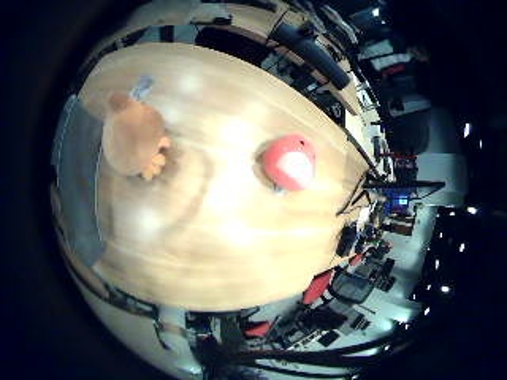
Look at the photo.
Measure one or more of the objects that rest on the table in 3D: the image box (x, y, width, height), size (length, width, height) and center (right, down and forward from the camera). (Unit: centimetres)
red plush toy: [263, 135, 52, 55]; [10.7, 8.8, 9.1]; [6.1, -5.7, 23.8] cm

